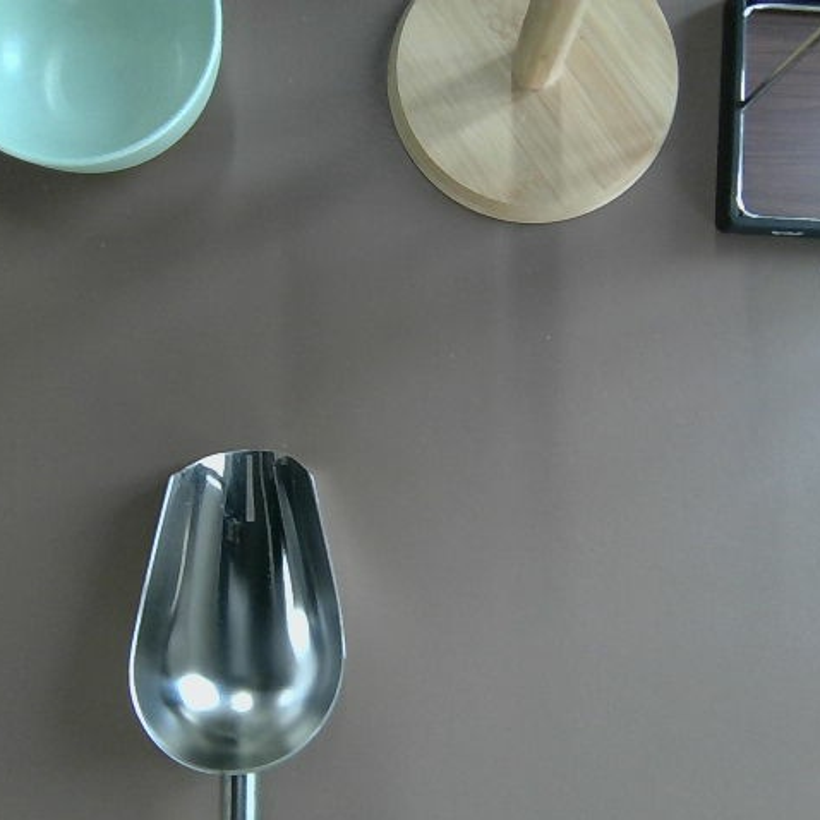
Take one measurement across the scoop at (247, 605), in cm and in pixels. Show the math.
Actual size ≈ 14.5 cm
Edges: (213, 772), (279, 454)
Size in pixels = √((279 - 213)² + (772 - 454)²) = 325 px
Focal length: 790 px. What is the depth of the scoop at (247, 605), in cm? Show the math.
Depth = focal length · actual size / size in pixels = 790 · 14.5 / 325 = 35.2 cm
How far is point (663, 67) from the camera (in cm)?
39.7
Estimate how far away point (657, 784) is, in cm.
39.3
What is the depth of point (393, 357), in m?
0.40
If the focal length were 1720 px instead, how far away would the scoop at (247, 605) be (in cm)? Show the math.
Depth = focal length · actual size / size in pixels = 1720 · 14.5 / 325 = 76.7 cm
